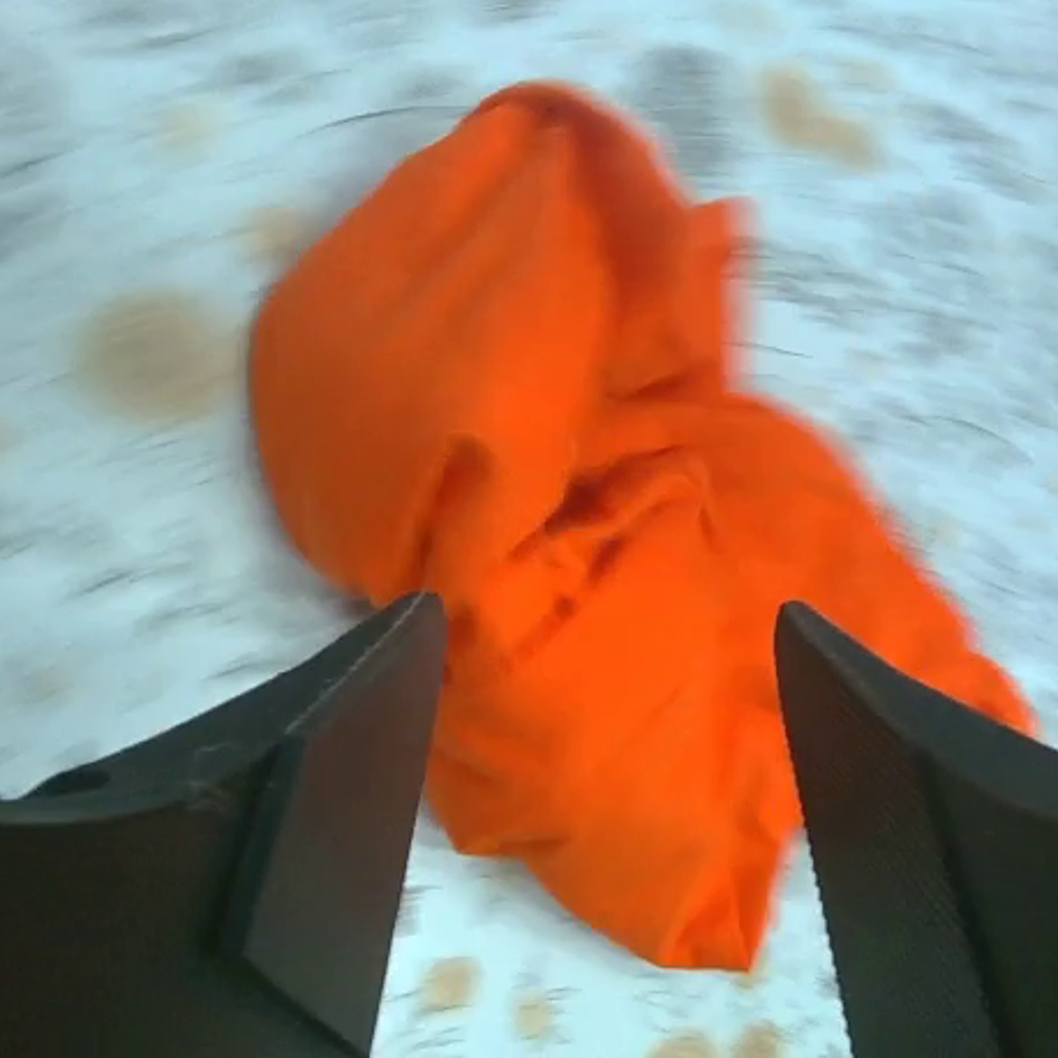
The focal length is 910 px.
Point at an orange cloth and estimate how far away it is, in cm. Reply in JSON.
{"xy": [502, 423], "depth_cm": 25.8}
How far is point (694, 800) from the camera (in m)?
0.323
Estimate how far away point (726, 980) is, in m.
0.372
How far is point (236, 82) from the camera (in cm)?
28.1
